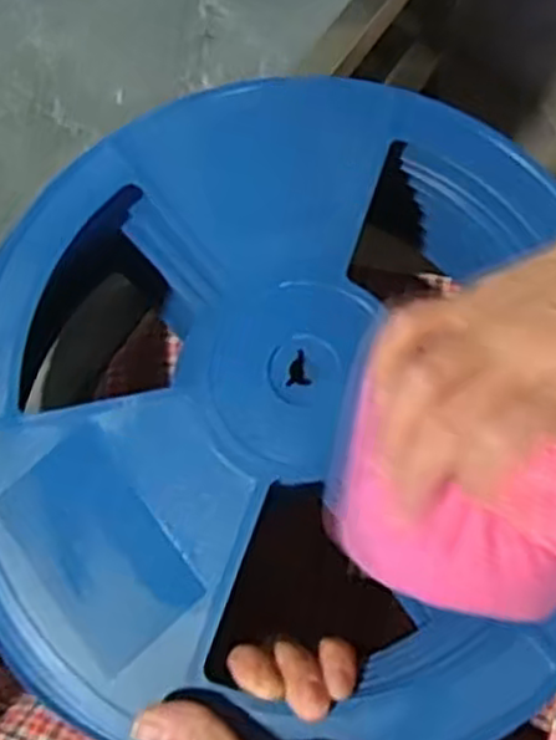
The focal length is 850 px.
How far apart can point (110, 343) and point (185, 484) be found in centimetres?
19.9

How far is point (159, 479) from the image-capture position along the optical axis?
395 millimetres

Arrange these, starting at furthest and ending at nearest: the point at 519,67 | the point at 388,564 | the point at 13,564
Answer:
the point at 519,67
the point at 13,564
the point at 388,564

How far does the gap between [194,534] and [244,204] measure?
0.526 ft

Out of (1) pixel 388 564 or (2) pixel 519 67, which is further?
(2) pixel 519 67

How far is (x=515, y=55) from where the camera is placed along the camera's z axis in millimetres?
1087

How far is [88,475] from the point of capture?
397 mm

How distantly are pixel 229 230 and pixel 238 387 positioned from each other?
0.263 feet

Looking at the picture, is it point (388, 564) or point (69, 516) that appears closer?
point (388, 564)

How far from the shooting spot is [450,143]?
17.01 inches

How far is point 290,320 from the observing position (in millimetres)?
409

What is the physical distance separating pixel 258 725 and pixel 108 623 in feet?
0.244

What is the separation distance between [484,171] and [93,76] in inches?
12.44

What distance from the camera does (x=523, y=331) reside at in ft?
1.073

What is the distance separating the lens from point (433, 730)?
1.205ft

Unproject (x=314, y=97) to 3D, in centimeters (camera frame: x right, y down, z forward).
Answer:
(1.9, -14.6, 43.4)

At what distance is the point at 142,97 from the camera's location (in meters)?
0.591

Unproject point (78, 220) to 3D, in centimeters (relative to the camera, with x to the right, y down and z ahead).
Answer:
(-10.3, -7.8, 43.1)

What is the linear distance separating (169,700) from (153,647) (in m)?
0.021

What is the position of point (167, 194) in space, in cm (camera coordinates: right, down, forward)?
(-5.7, -9.2, 42.9)

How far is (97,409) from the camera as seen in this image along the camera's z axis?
0.401 m

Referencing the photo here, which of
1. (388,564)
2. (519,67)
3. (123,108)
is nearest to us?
(388,564)

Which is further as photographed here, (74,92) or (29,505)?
(74,92)
